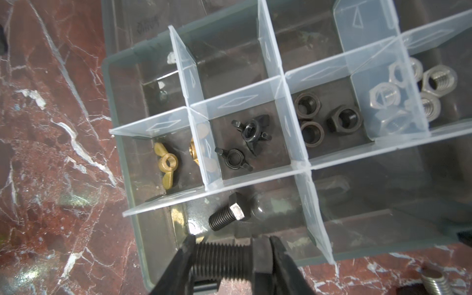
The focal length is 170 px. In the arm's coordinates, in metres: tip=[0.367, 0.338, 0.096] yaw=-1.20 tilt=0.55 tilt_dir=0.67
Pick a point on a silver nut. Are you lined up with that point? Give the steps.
Silver nut: pixel (384, 94)
Where the gripper would land: (228, 243)
Error right in the image: about 0.112 m
Error up in the image: about 0.089 m
Image right, in the arm's axes = (cos(yaw), sin(yaw)) = (cos(-1.20), sin(-1.20)) = (0.362, -0.932)
Image up, in the arm's axes = (-sin(yaw), cos(yaw)) = (0.932, 0.362)
Move = error right * image right + error up * image up = 0.112 * (0.362, -0.932) + 0.089 * (0.932, 0.362) = (0.123, -0.072) m
Target = tip + move = (0.367, 0.338) + (0.123, -0.072) = (0.490, 0.266) m
Length of the move = sqrt(0.123^2 + (-0.072)^2) = 0.143 m
Lined up (within 0.02 m)? 0.143 >= 0.02, so no
